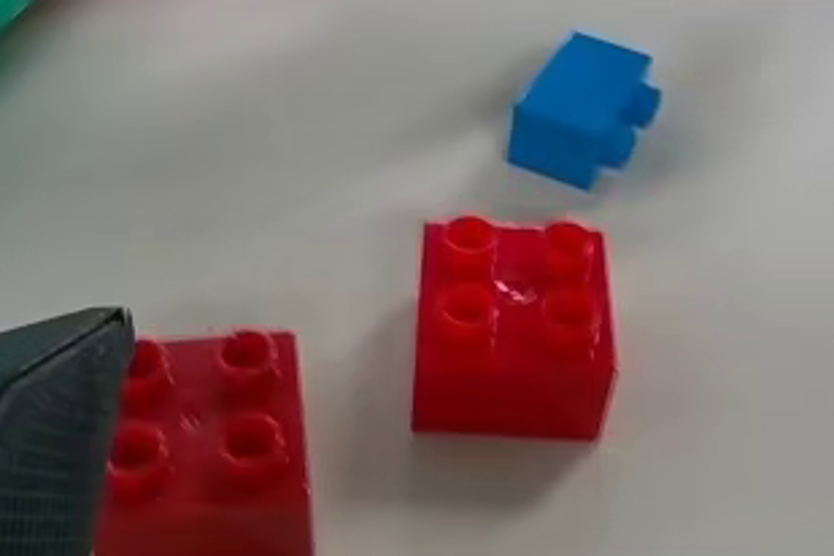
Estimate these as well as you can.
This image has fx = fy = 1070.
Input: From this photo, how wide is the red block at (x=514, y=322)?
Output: roughly 3.1 centimeters
